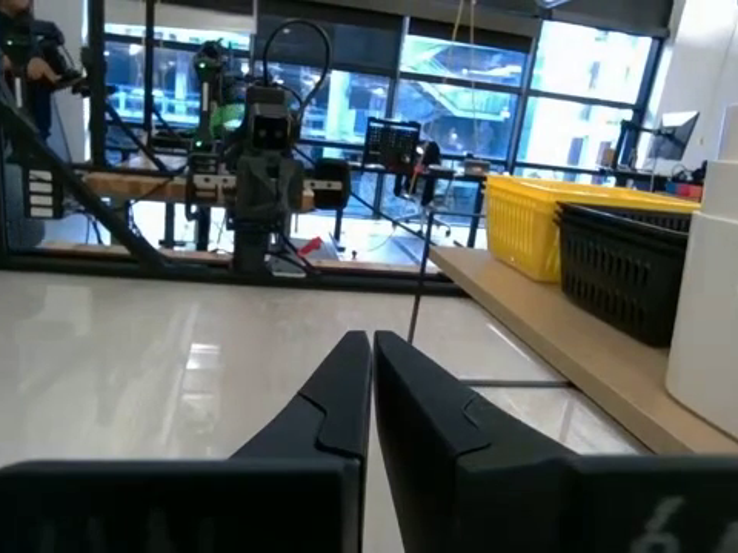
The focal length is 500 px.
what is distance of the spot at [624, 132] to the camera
416.8 centimeters
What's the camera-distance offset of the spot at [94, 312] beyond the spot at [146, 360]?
9.6 centimeters
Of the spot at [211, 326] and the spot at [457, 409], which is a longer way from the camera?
the spot at [211, 326]
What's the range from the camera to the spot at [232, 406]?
44.5 centimeters
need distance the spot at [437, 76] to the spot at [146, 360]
397.3 centimeters
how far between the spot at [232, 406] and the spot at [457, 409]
40.9 centimeters
